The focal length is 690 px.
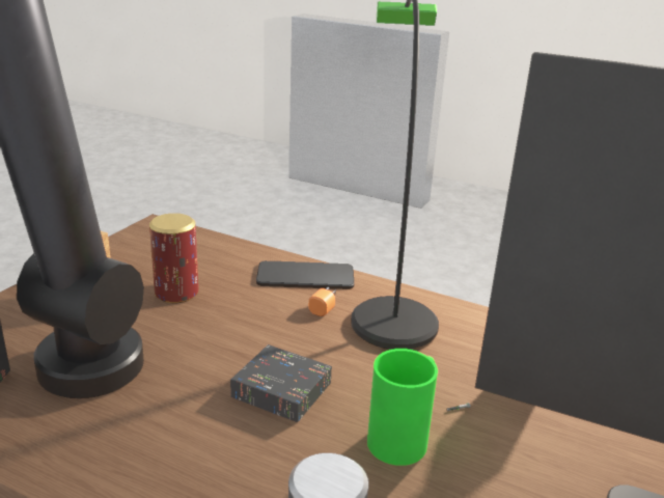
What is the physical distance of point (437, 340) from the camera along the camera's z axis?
38.56 inches

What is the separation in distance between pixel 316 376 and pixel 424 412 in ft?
0.537

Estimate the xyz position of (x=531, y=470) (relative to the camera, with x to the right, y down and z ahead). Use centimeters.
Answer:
(21.9, 24.3, 76.0)

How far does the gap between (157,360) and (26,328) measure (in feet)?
0.671

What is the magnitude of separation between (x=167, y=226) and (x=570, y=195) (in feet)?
2.004

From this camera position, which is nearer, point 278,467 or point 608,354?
point 608,354

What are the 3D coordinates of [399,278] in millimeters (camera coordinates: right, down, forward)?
(95, 41, 968)

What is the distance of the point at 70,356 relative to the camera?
2.740ft

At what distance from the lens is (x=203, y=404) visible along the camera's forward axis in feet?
2.737

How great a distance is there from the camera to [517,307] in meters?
0.609

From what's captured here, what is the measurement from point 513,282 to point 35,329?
676 millimetres

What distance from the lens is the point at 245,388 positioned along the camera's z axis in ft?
2.721

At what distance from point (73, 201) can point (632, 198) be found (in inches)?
21.55

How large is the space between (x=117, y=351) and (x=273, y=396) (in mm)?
210

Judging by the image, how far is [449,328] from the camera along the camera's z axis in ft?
3.313

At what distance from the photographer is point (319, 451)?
2.529 ft

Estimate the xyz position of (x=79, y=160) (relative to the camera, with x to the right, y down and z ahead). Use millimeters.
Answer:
(-269, -94, 737)

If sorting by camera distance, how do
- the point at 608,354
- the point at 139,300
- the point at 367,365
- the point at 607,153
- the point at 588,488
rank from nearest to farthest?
the point at 607,153
the point at 608,354
the point at 588,488
the point at 139,300
the point at 367,365

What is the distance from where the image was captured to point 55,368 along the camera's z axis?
826mm

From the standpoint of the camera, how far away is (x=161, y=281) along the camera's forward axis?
1020 millimetres

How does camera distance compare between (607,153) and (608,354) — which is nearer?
(607,153)

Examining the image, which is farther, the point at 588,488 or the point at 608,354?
the point at 588,488

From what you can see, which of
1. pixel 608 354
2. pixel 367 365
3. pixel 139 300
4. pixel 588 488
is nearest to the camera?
pixel 608 354
